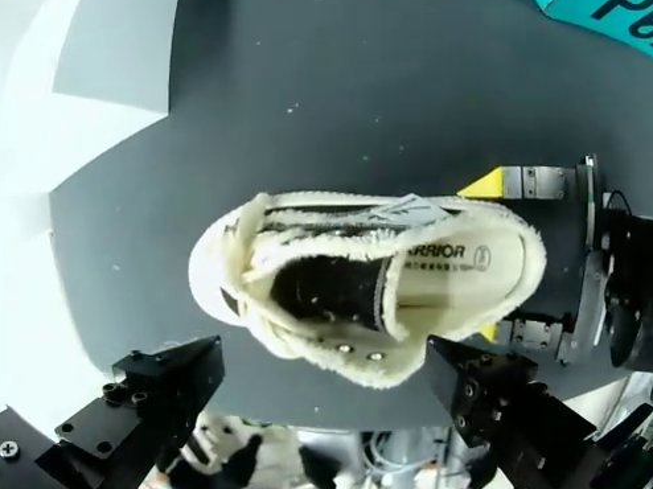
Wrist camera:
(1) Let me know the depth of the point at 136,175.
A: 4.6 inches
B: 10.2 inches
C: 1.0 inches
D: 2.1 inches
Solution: B
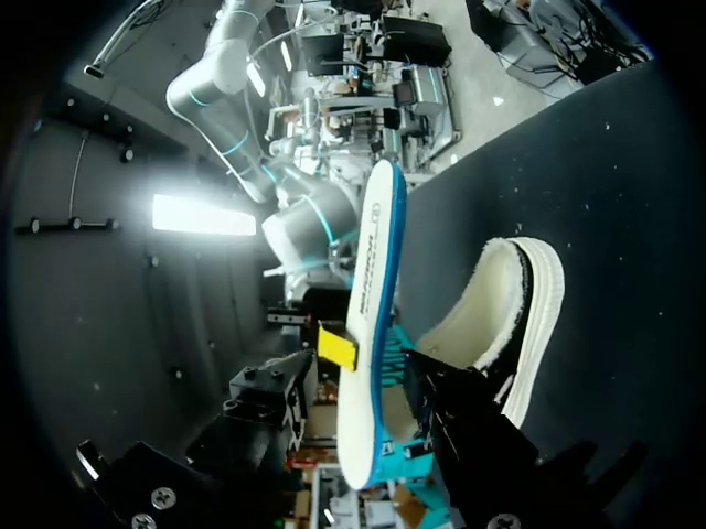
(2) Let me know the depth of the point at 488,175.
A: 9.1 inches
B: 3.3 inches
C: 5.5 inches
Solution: A
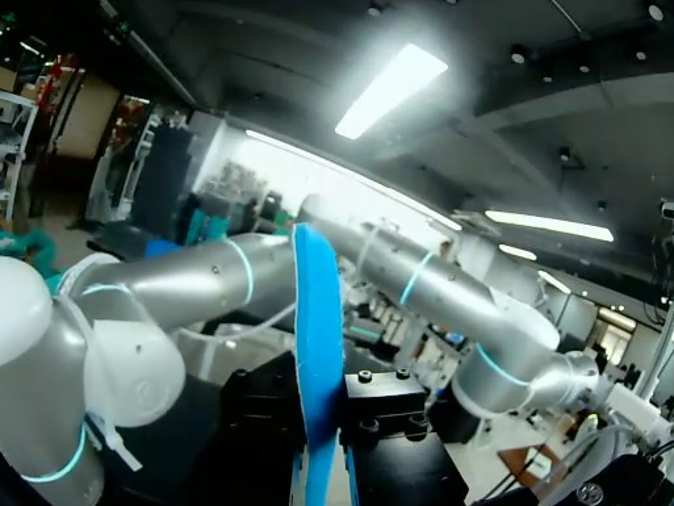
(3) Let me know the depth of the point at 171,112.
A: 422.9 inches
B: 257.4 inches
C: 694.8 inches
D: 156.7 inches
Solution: D
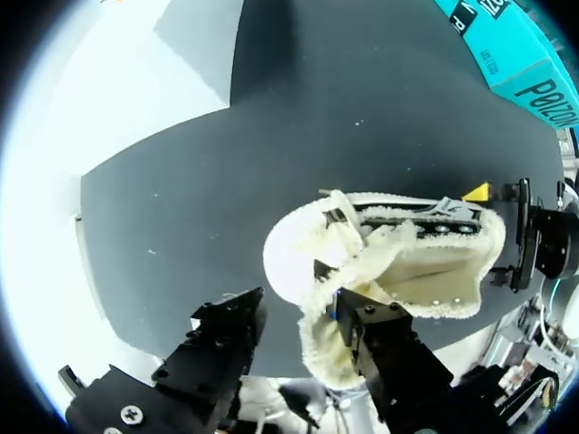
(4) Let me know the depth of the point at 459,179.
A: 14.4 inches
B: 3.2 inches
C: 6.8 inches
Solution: C
